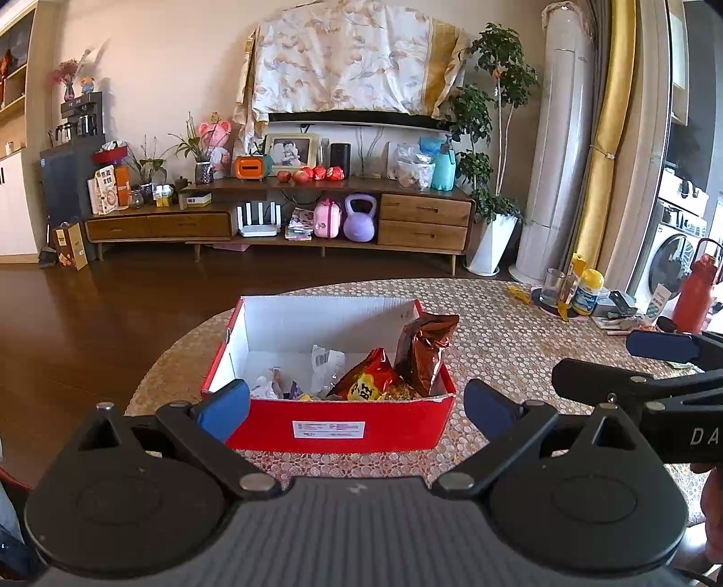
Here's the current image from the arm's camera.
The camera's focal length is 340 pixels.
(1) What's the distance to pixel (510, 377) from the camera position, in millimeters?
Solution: About 533 mm.
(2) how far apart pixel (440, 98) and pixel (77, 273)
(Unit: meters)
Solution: It's about 2.606 m.
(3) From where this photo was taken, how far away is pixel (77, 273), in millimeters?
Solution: Approximately 1753 mm.
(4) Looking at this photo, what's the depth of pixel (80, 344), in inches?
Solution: 47.7 in, roughly.
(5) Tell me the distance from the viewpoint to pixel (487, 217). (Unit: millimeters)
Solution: 1765 mm.
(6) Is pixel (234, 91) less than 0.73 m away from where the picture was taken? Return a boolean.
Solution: False
